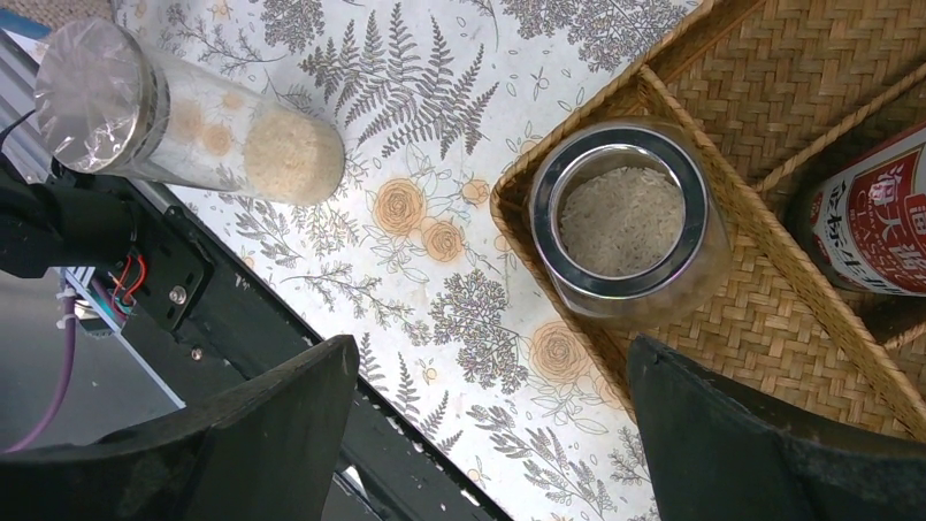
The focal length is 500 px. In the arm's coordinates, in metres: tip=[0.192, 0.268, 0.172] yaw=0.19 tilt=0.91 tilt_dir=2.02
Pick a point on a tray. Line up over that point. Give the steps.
Tray: pixel (790, 79)
Spot straight below the gripper: (559, 316)
Error right in the picture ≈ 0.115 m
Error up in the picture ≈ 0.126 m
Picture right, in the arm's axes = (cos(yaw), sin(yaw)) = (cos(0.19), sin(0.19)) = (0.982, 0.189)
Picture up, in the arm's axes = (-sin(yaw), cos(yaw)) = (-0.189, 0.982)
Move = error right * picture right + error up * picture up = 0.115 * (0.982, 0.189) + 0.126 * (-0.189, 0.982) = (0.089, 0.145) m
New position = tip + move = (0.192, 0.268) + (0.089, 0.145) = (0.281, 0.413) m
Distance to move = sqrt(0.089^2 + 0.145^2) = 0.170 m
Lined up before moving (within 0.02 m)? 0.170 >= 0.02, so no
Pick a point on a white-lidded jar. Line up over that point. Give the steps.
White-lidded jar: pixel (144, 117)
Spot straight below the gripper: (559, 316)
Error right in the picture ≈ -0.165 m
Error up in the picture ≈ 0.091 m
Picture right, in the arm's axes = (cos(yaw), sin(yaw)) = (cos(0.19), sin(0.19)) = (0.982, 0.189)
Picture up, in the arm's axes = (-sin(yaw), cos(yaw)) = (-0.189, 0.982)
Move = error right * picture right + error up * picture up = -0.165 * (0.982, 0.189) + 0.091 * (-0.189, 0.982) = (-0.179, 0.058) m
New position = tip + move = (0.192, 0.268) + (-0.179, 0.058) = (0.013, 0.326) m
Distance to move = sqrt((-0.179)^2 + 0.058^2) = 0.188 m
Lined up before moving (within 0.02 m)? 0.188 >= 0.02, so no
